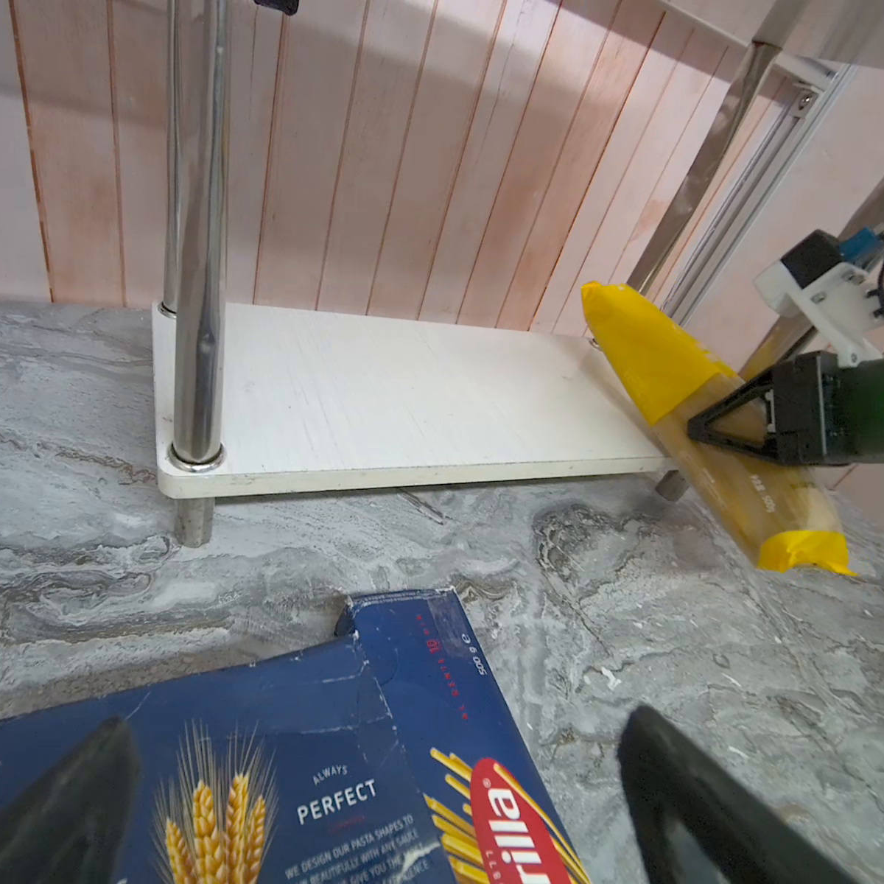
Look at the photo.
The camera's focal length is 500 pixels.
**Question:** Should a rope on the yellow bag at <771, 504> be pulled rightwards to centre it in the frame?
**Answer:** no

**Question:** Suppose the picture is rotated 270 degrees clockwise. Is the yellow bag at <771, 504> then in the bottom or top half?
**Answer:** top

